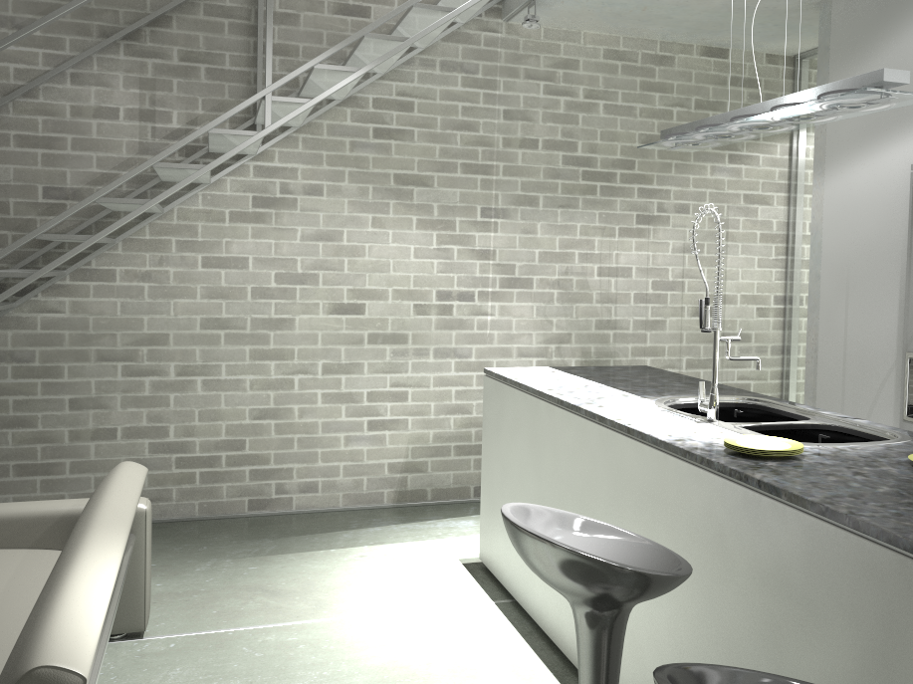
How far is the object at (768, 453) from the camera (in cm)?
249.1
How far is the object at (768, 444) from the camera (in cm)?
249.0
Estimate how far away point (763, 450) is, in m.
2.482
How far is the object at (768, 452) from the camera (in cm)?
249.1
